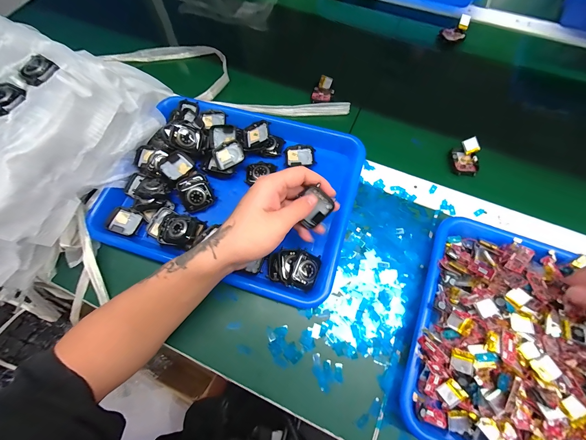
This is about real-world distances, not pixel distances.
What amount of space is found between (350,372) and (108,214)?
0.374 meters

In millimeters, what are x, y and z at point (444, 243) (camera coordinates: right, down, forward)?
(188, 30, 321)

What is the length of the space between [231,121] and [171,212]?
167 mm

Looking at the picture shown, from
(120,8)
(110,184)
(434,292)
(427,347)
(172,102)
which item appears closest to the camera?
(427,347)

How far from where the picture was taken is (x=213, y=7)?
756mm

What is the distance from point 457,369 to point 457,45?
538mm

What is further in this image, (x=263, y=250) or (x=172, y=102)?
(x=172, y=102)

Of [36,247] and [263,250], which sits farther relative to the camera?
[36,247]

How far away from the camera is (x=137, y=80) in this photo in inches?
14.69

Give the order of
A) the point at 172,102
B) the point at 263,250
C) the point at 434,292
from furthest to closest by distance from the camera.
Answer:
the point at 172,102 → the point at 434,292 → the point at 263,250

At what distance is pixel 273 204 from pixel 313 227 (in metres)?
0.060

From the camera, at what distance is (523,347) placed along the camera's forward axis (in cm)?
25.7

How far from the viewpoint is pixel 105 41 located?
91.4 centimetres

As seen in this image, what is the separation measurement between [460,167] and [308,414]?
0.383m

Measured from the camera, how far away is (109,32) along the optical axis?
897 millimetres

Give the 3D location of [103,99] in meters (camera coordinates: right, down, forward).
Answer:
(-0.236, -0.150, 0.322)

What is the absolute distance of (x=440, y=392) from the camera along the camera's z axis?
0.263 meters

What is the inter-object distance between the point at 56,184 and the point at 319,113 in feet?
1.226

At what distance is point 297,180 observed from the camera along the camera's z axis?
0.264m

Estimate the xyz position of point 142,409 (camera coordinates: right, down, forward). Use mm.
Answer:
(-467, 587, 802)

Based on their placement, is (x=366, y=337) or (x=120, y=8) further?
(x=120, y=8)

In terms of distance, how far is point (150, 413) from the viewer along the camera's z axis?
80.8cm

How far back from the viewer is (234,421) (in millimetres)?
384
